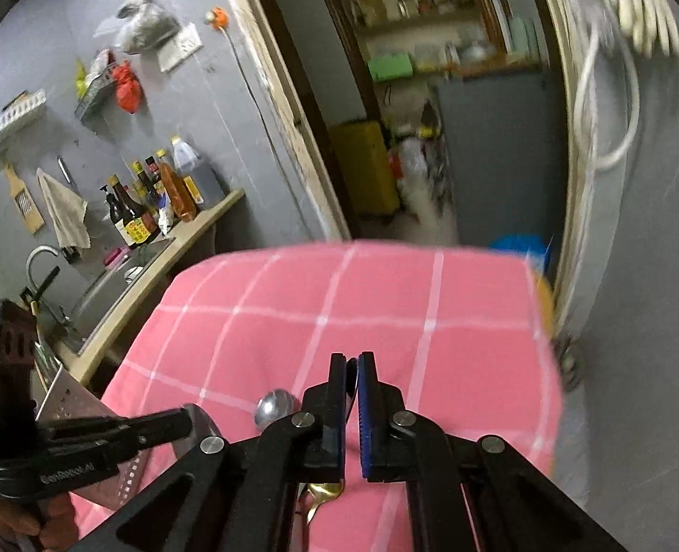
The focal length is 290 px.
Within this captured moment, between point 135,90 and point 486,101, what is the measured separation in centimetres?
115.1

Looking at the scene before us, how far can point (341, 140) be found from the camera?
1.49m

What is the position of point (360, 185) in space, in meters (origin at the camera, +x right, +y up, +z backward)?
(0.120, 0.525, -1.623)

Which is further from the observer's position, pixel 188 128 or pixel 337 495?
pixel 188 128

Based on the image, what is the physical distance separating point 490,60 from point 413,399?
1233 mm

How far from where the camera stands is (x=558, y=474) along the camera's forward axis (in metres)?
0.53

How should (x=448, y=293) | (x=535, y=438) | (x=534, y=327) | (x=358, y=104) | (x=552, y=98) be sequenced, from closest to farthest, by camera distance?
(x=535, y=438) → (x=534, y=327) → (x=448, y=293) → (x=552, y=98) → (x=358, y=104)

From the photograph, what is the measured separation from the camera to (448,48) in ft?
4.08

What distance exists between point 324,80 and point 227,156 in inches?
49.53

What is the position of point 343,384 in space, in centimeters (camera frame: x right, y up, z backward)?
(0.1, -3.6, -9.3)

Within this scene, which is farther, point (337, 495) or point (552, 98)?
point (552, 98)

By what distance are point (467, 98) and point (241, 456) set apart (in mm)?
1045

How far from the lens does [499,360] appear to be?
18.6 centimetres

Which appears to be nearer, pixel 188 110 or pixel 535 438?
pixel 535 438

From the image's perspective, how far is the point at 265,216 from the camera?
88.1 cm

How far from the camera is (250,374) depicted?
253 millimetres

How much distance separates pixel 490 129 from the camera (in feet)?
2.63

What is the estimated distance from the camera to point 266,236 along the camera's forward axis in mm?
932

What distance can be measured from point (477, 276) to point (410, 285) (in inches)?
2.67

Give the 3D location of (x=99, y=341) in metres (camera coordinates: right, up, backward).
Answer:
(-0.504, -0.129, -0.442)

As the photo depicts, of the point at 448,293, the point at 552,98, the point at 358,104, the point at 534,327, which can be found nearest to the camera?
the point at 534,327

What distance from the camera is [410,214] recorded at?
176.1 centimetres

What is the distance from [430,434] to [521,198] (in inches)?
44.78
